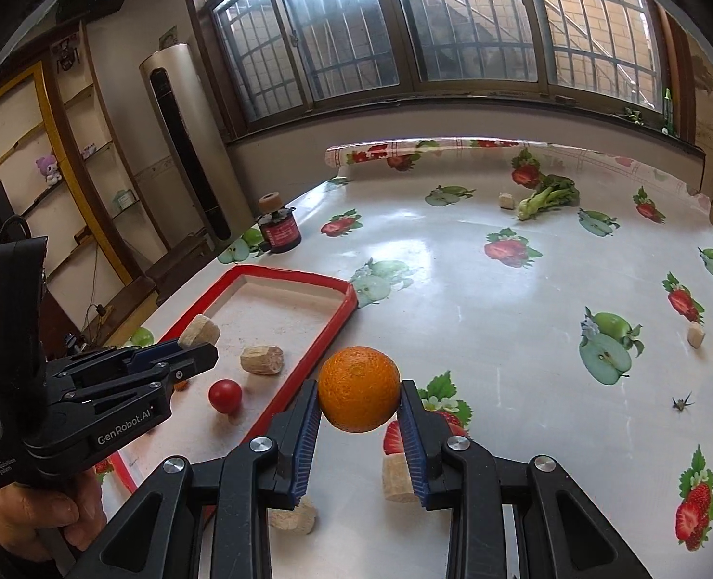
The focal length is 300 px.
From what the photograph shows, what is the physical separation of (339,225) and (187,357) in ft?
1.178

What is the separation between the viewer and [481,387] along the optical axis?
0.212 meters

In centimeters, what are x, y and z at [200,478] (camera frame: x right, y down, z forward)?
(-4.2, 5.0, 5.9)

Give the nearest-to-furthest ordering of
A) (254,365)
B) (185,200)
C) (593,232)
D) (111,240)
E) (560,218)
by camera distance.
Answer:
1. (254,365)
2. (593,232)
3. (560,218)
4. (111,240)
5. (185,200)

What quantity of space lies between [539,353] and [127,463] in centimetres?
43.0

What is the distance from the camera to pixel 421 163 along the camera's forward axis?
1.878ft

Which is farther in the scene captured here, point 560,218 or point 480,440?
point 560,218

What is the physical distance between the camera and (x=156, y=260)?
180.4cm

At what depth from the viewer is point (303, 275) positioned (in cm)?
34.1

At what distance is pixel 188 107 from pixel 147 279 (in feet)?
3.819

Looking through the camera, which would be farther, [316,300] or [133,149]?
[133,149]

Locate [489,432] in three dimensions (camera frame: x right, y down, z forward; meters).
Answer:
(0.098, 0.103, 0.182)

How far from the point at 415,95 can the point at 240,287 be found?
1267 mm

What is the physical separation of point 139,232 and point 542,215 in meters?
2.227

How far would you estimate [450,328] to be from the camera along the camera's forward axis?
26.7 centimetres

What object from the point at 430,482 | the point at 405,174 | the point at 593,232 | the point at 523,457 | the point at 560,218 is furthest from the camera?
the point at 405,174

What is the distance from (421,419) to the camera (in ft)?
0.278

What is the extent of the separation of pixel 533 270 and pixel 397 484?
0.890ft

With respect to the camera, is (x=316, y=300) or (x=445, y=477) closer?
(x=445, y=477)

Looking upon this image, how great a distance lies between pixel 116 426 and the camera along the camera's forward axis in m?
0.087

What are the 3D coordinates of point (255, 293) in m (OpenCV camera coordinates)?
(-0.137, 0.004, 0.386)

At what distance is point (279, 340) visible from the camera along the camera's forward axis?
0.996 ft

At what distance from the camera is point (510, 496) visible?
5.6cm
